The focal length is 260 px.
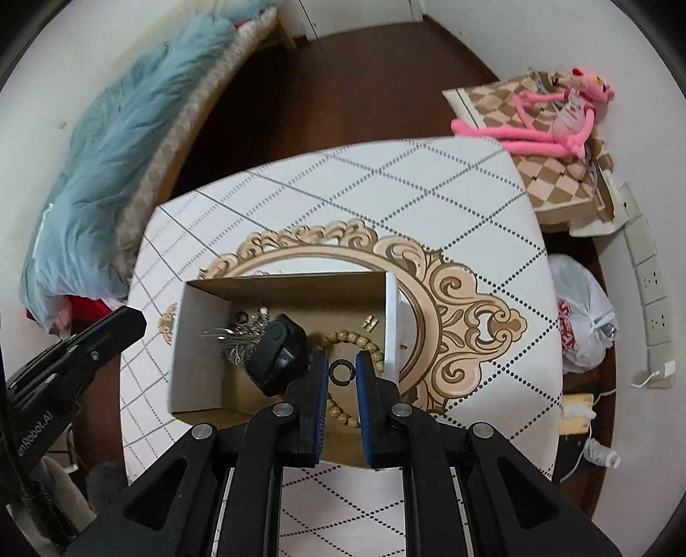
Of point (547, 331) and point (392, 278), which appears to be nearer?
point (392, 278)

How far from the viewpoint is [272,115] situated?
107.4cm

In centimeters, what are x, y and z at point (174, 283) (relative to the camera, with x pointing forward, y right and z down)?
(30.6, -22.4, -1.1)

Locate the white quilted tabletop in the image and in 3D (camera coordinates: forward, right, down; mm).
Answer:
[472, 214], at (220, 124, -72)

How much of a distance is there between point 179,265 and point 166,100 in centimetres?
57.5

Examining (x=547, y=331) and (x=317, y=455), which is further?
(x=547, y=331)

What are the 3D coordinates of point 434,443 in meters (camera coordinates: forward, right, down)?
(0.063, 0.027, 0.043)

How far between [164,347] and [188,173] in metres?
1.225

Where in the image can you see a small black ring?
(342,372)

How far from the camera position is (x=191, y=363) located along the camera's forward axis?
204 millimetres

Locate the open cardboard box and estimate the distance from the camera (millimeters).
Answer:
(202, 343), 219 millimeters

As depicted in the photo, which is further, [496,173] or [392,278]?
[496,173]

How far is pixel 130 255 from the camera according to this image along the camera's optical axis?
44.6 centimetres

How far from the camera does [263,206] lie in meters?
0.293

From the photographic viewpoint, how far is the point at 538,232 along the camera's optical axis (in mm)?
196

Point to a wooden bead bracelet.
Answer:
(352, 339)

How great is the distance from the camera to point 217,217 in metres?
0.313

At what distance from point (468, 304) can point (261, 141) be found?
1.172 m

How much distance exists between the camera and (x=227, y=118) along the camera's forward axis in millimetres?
1204

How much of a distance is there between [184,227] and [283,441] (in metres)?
0.365

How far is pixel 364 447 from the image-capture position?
0.073m
